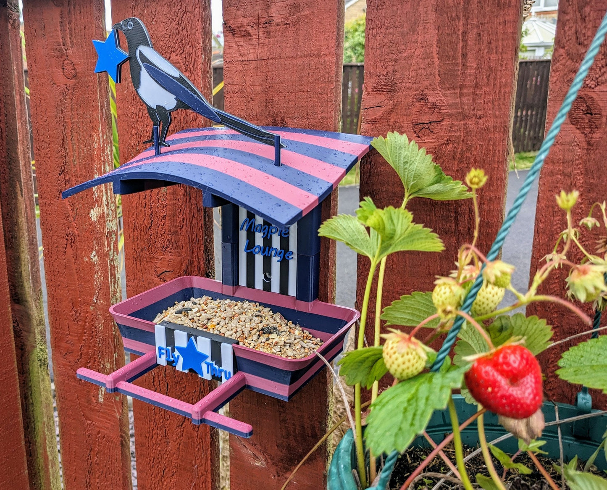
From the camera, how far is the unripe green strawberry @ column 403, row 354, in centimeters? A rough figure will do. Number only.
33

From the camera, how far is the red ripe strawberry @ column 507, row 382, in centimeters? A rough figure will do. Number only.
32

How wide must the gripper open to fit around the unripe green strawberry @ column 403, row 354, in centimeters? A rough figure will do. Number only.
2

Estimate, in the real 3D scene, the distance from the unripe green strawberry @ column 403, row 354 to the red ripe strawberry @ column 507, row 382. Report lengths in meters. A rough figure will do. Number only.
0.04

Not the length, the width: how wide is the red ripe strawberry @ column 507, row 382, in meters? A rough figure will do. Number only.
0.03

